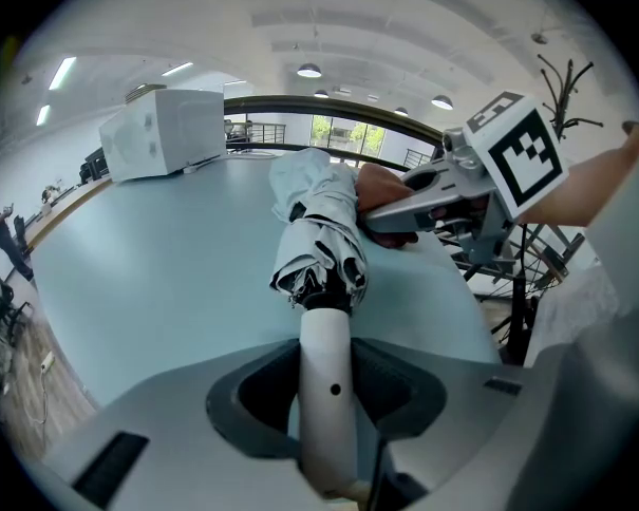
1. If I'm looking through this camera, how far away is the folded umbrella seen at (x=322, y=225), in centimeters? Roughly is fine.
About 11 centimeters
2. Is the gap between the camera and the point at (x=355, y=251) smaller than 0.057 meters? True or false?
False
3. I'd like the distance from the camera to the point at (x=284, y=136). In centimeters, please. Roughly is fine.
About 505 centimeters
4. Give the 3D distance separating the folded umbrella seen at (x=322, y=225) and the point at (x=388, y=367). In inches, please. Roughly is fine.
About 4 inches
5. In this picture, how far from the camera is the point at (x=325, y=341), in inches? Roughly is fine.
About 3 inches
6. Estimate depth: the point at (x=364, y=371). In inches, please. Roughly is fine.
About 3 inches
